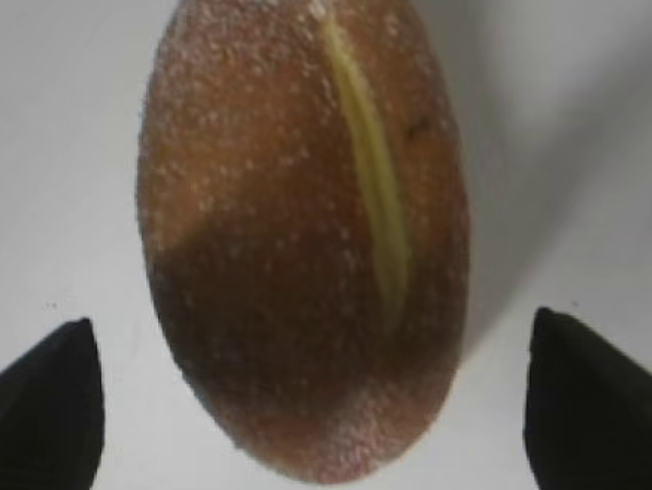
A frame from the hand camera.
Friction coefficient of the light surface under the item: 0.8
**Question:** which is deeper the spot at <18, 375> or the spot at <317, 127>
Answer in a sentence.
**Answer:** Depth comparison of the spot at <18, 375> and the spot at <317, 127>: the farther is the spot at <317, 127>.

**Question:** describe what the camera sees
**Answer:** A brown, oval, bread-like item with a pale yellow line along its top and whitish specks sits on a light surface, with two dark gripper tips at the lower corners.

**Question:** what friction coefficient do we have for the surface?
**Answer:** 0.8

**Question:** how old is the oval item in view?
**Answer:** Can't tell its age from a photo.

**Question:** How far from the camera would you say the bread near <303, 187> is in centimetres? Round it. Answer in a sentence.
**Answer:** The depth at the bread near <303, 187> is 12 cm.

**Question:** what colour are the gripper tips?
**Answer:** black or very dark

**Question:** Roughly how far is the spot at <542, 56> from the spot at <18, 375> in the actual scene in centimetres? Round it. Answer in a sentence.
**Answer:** The Euclidean distance from the spot at <542, 56> to the spot at <18, 375> measures 13 cm.

